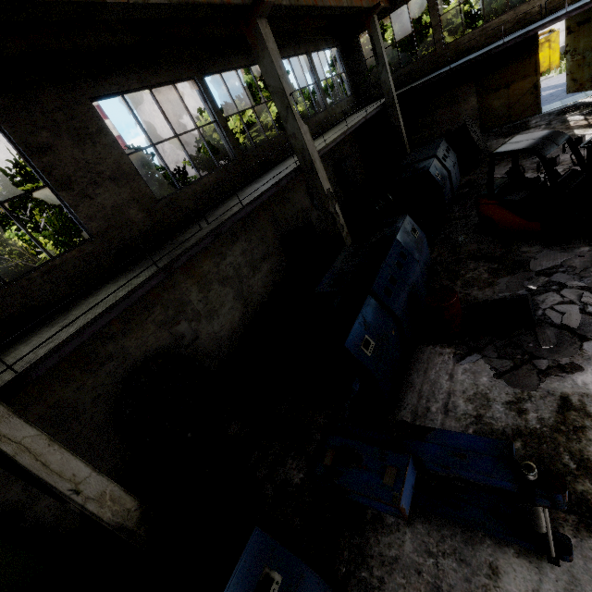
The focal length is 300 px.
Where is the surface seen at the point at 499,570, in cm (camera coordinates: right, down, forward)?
(239, 321, 347)

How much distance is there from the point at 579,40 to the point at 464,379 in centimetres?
2027

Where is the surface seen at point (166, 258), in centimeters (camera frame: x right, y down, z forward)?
(-260, -75, 596)

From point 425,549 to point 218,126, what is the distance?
1181cm

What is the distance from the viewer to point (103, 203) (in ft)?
23.2

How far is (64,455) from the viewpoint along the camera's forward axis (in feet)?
12.6

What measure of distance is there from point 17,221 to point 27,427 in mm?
4499

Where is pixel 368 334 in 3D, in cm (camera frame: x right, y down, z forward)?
(136, 72, 556)

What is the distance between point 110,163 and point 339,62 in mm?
16576

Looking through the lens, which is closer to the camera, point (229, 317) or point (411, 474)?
point (411, 474)

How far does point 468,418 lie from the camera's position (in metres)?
4.97

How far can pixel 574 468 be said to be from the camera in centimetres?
390

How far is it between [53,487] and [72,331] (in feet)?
6.66

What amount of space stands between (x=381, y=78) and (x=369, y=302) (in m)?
14.7

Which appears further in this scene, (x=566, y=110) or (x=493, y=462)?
(x=566, y=110)

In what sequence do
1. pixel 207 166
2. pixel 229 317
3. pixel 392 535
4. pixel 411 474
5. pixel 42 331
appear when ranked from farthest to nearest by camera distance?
pixel 207 166 → pixel 229 317 → pixel 42 331 → pixel 392 535 → pixel 411 474

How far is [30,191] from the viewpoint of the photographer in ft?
20.0

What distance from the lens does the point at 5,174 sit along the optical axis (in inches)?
512

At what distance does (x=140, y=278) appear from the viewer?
215 inches

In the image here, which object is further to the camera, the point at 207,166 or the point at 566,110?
the point at 207,166

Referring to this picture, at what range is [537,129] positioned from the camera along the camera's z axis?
14.1 m

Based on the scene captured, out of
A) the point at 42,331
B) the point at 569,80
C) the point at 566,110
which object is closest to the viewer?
the point at 42,331

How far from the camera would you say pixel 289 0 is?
331 inches
